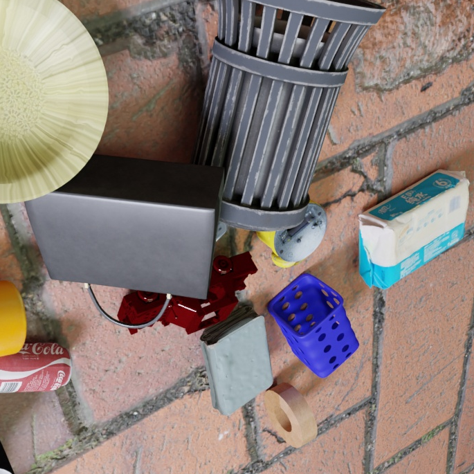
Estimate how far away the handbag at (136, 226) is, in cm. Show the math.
Edge pixels: (24, 204), (217, 225)
True size ≈ 19.7 cm
Size in the image = √((217 − 24)² + (225 − 204)²) = 194 px
Focal length ≈ 630 px
Depth = focal length × true size ÷ size in the image = 630 × 19.7 ÷ 194 = 64.0 cm
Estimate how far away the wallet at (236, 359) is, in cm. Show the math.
Edge pixels: (247, 303), (223, 414)
True size ≈ 15.7 cm
Size in the image = √((247 − 223)² + (414 − 303)²) = 114 px
Depth = focal length × true size ÷ size in the image = 630 × 15.7 ÷ 114 = 86.8 cm
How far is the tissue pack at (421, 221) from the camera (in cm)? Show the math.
Edge pixels: (359, 261), (468, 189)
True size ≈ 19.4 cm
Size in the image = √((468 − 359)² + (261 − 189)²) = 131 px
Depth = focal length × true size ÷ size in the image = 630 × 19.4 ÷ 131 = 93.3 cm
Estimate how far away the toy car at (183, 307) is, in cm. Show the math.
Edge pixels: (118, 320), (254, 263)
True size ≈ 17.5 cm
Size in the image = √((254 − 118)² + (320 − 263)²) = 147 px
Depth = focal length × true size ÷ size in the image = 630 × 17.5 ÷ 147 = 75.0 cm
